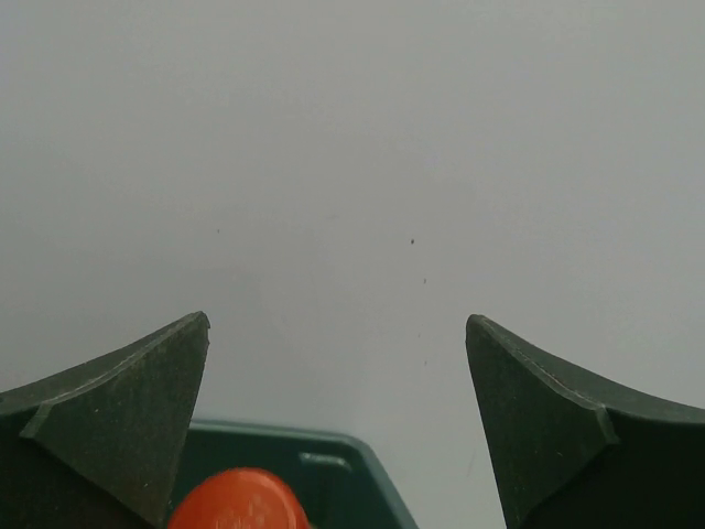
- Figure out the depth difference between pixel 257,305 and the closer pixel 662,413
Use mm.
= 227
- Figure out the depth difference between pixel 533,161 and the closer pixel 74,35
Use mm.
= 69
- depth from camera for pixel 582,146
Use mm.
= 317
